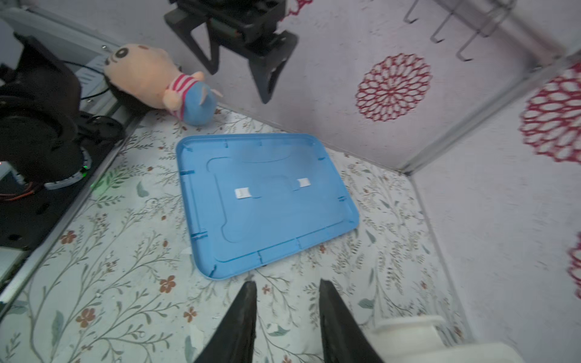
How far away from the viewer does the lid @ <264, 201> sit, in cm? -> Roughly 37.6 centimetres.
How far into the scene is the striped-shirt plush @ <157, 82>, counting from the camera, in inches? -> Roughly 13.0 inches from the viewpoint.
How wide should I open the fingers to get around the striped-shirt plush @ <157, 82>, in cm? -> About 8.3 centimetres.
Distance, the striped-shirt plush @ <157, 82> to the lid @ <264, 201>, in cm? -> I get 25.6 centimetres.
